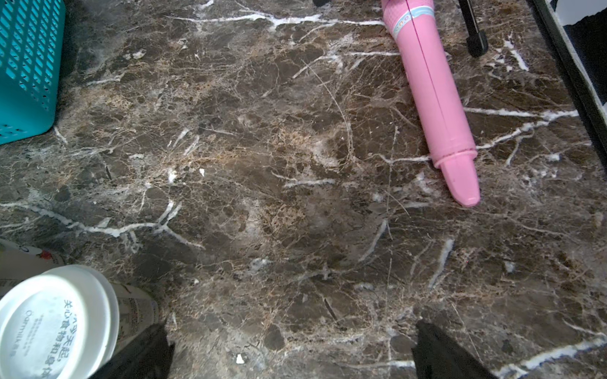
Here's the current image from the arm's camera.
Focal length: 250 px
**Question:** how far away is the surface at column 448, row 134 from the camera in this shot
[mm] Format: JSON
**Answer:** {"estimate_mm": 214}

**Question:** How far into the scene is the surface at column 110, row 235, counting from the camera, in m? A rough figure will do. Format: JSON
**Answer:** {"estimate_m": 0.22}

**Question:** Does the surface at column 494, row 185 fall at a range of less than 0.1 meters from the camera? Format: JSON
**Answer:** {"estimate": false}

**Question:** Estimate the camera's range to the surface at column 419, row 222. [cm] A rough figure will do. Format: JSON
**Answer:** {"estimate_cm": 22}

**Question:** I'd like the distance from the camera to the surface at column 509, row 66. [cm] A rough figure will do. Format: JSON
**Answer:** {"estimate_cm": 27}

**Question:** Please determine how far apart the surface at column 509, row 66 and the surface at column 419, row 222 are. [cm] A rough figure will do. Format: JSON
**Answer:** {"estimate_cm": 19}

